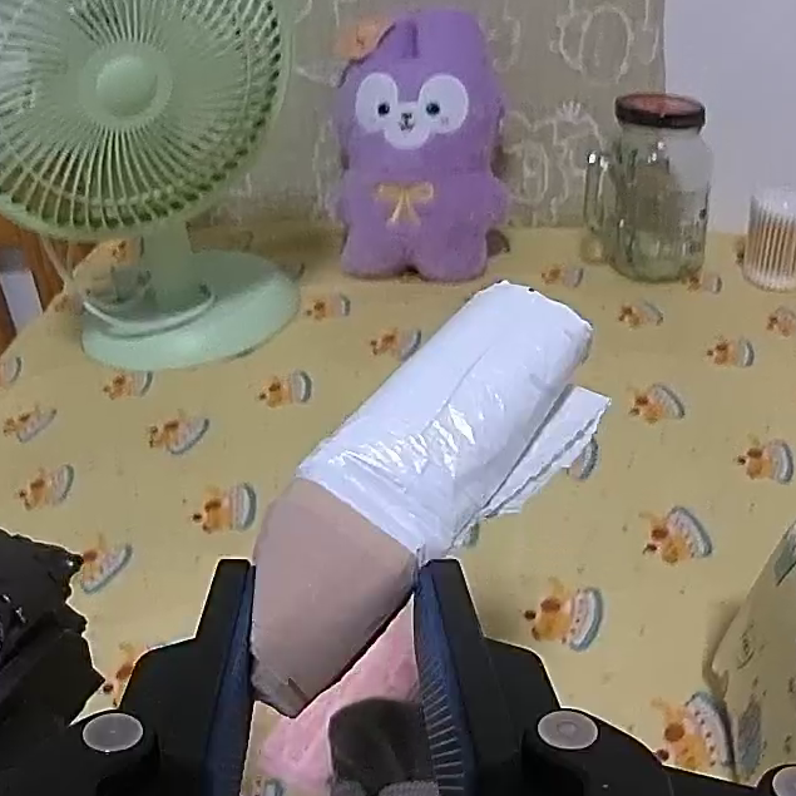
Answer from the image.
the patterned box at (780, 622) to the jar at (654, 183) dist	0.412 metres.
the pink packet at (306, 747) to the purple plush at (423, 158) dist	0.441 metres.
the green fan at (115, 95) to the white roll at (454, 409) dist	0.341 metres.
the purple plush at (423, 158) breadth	0.126 metres.
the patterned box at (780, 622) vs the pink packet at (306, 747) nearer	The patterned box.
